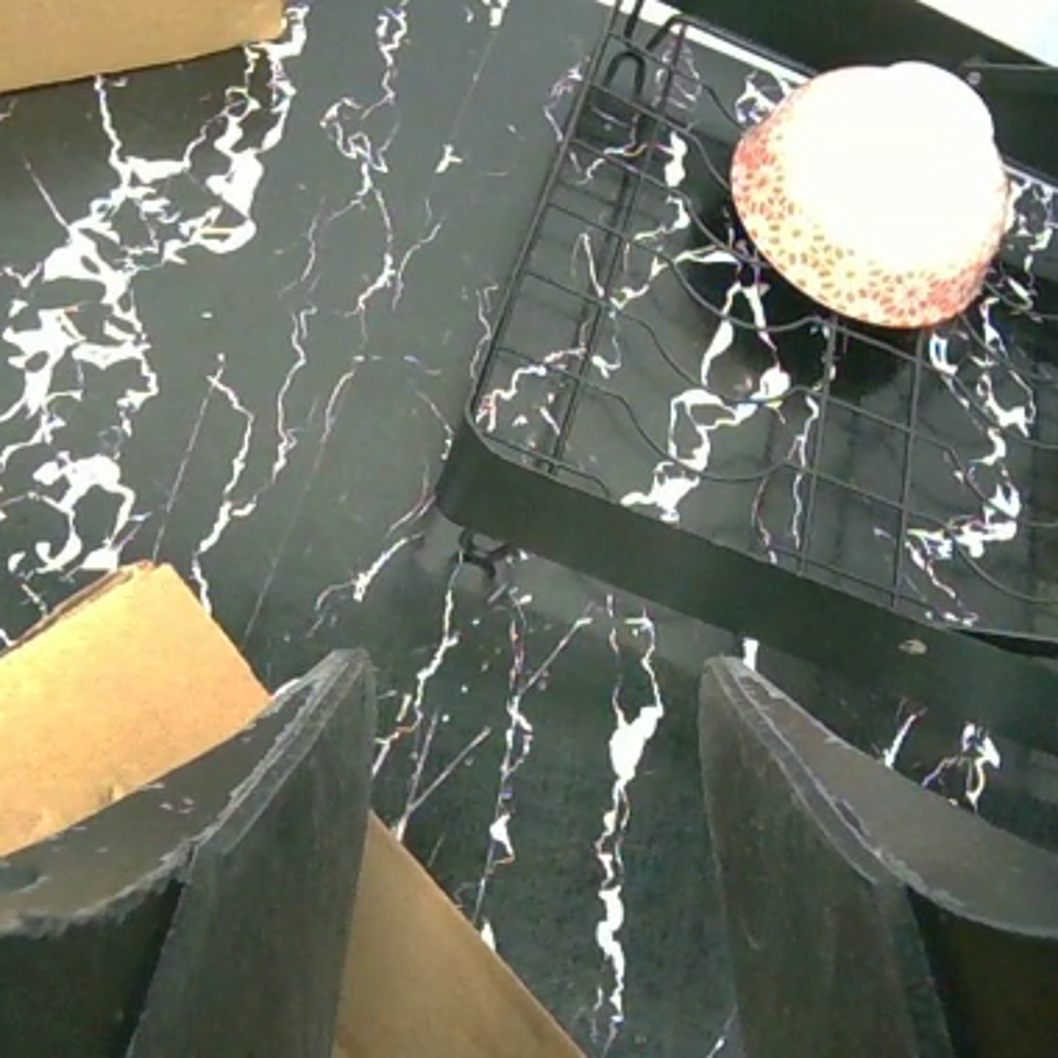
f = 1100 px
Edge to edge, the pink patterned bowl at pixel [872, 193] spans 10.2 centimetres.
